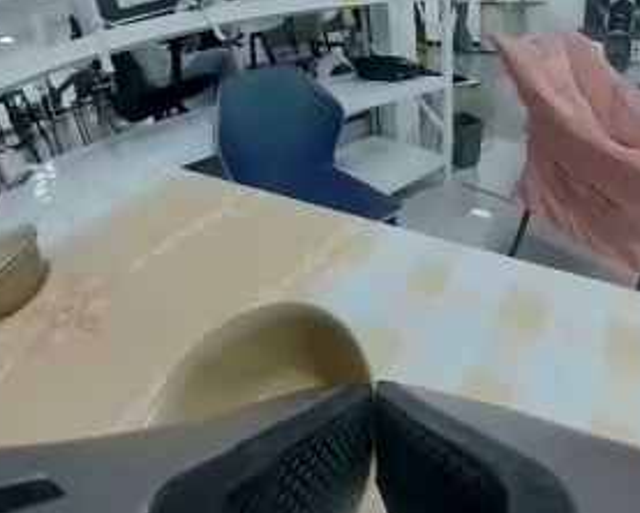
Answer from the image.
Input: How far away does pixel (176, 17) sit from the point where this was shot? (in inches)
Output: Estimated at 32.6 inches.
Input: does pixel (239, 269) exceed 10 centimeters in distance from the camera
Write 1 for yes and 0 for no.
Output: 1
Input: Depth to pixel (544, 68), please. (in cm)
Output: Pixel (544, 68) sits about 88.8 centimeters away.
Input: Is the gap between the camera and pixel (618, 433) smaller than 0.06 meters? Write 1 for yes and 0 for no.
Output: 0
